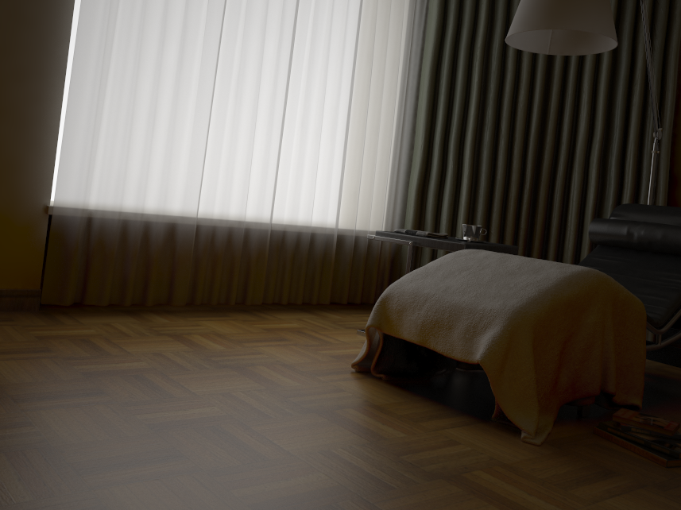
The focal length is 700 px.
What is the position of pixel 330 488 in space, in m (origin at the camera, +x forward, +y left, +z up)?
(1.66, 0.02, -0.53)

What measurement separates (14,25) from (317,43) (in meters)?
1.59

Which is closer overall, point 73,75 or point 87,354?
point 87,354

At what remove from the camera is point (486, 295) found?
241cm

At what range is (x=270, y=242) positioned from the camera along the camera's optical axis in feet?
12.7

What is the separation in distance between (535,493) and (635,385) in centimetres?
106

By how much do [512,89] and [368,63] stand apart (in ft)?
2.96

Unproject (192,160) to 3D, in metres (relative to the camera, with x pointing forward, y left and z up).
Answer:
(3.44, 0.73, 0.47)

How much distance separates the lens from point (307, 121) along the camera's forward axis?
386 cm

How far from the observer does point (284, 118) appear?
3.77 metres

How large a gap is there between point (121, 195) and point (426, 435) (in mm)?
1866

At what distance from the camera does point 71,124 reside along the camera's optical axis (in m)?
3.07

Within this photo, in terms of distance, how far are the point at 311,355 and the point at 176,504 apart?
4.86 feet

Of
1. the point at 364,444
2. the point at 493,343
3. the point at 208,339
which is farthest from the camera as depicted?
the point at 208,339

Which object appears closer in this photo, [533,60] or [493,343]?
[493,343]

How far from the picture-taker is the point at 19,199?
120 inches

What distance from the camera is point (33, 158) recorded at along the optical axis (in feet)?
10.1

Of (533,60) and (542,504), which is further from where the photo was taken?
(533,60)

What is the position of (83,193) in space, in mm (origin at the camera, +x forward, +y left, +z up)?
(3120, 1155, 276)

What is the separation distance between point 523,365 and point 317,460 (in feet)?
2.52

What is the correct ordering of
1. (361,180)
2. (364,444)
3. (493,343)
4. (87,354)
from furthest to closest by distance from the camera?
(361,180)
(87,354)
(493,343)
(364,444)

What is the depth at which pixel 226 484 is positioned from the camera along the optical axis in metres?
1.61

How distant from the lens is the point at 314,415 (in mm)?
2175
